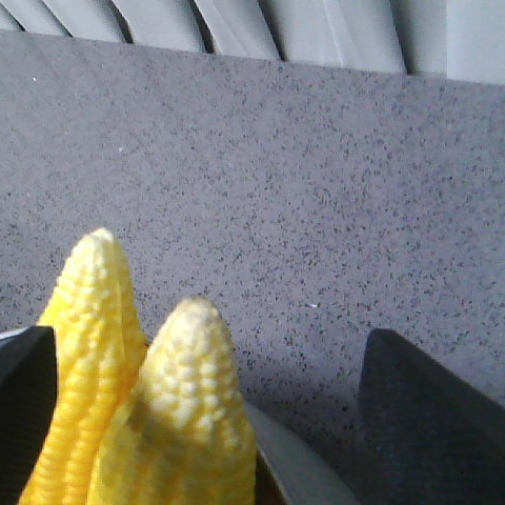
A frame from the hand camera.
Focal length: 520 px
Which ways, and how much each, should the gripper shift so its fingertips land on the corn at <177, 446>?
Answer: 0.3 inches to the left, 0.6 inches down and 0.3 inches back
